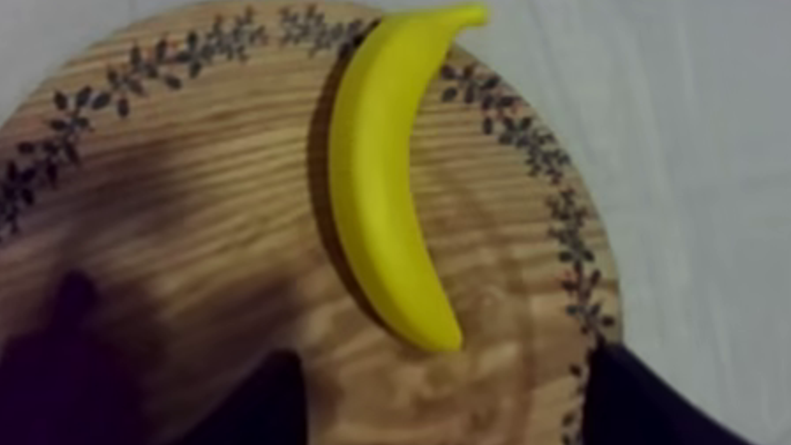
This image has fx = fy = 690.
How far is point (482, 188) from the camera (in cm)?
32.6
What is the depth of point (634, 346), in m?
0.359
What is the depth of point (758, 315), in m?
0.398
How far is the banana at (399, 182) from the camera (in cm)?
29.9
